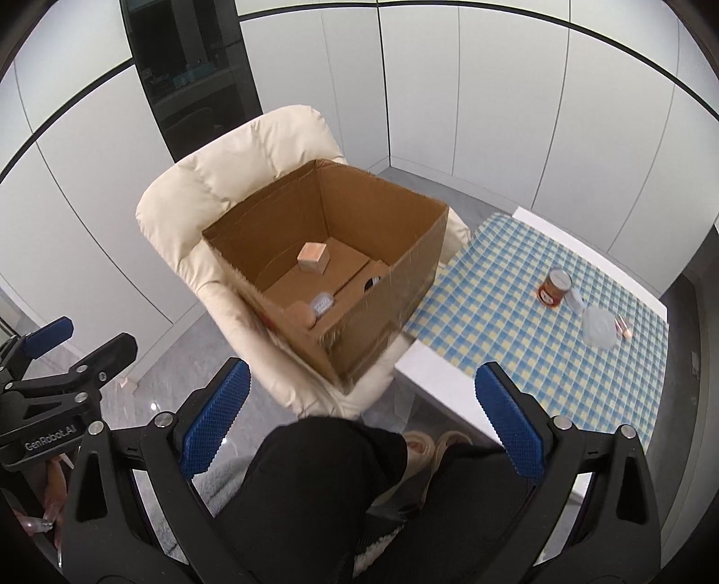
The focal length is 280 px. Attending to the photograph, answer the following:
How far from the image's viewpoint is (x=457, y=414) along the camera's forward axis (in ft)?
1.22

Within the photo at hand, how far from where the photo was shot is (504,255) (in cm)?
54.1

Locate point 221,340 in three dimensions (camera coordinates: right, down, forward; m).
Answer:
(-0.566, 0.230, 1.006)

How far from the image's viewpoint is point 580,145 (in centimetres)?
76.2

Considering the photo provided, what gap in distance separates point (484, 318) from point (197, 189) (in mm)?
624

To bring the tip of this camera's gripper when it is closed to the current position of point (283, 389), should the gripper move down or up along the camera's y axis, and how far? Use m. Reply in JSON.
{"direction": "down", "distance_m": 0.107}

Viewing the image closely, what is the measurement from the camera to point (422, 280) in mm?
438

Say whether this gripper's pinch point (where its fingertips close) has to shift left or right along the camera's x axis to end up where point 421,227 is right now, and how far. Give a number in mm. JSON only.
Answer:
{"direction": "right", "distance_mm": 100}

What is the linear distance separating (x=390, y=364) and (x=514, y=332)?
23.4 cm

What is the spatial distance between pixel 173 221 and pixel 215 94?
1.831 feet

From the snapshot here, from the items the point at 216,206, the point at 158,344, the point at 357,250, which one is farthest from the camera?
the point at 158,344

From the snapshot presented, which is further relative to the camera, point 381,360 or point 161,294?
point 161,294

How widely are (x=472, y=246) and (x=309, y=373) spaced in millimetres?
409

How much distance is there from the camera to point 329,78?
0.96m

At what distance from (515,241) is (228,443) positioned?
1052 millimetres

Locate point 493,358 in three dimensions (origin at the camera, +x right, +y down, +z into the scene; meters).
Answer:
(0.220, 0.125, 0.414)

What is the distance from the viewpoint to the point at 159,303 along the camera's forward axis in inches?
34.68

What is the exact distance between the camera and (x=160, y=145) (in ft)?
2.02

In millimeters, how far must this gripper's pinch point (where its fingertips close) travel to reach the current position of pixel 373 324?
238

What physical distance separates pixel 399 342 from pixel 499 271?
0.829ft

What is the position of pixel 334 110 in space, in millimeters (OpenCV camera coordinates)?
(-122, -793, 1088)

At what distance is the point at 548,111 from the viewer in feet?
2.53

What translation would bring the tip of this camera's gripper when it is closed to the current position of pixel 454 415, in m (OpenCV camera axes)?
(0.144, 0.169, 0.252)

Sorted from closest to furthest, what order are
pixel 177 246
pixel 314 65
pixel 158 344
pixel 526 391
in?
pixel 526 391
pixel 177 246
pixel 314 65
pixel 158 344

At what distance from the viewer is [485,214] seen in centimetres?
128.9

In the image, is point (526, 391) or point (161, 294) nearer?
point (526, 391)
